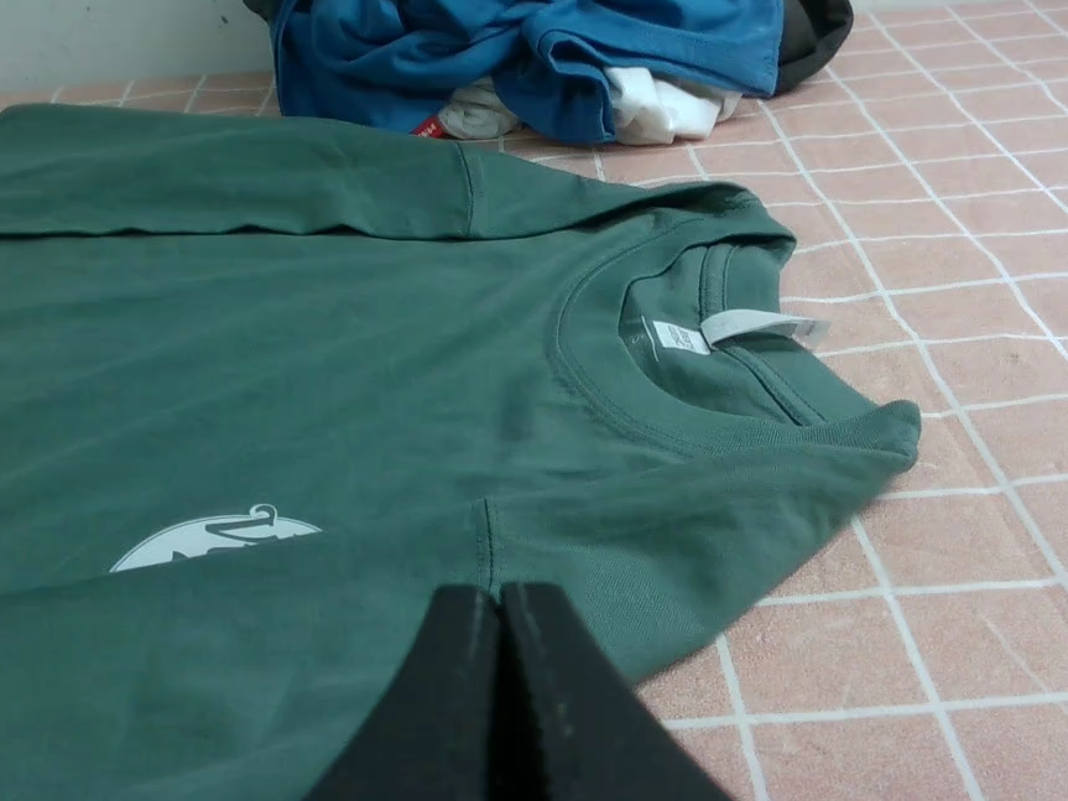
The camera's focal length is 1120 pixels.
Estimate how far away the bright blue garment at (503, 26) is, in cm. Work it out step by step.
Real span ≈ 26.1 cm
Opposite edges: (274, 26), (781, 26)
Span in pixels = 781 − 274 = 507 px
Depth = focal length × real span / span in pixels = 1120 × 26.1 / 507 = 57.7 cm
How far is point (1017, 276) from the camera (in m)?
0.43
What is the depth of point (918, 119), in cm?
56.5
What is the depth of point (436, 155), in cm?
51.0
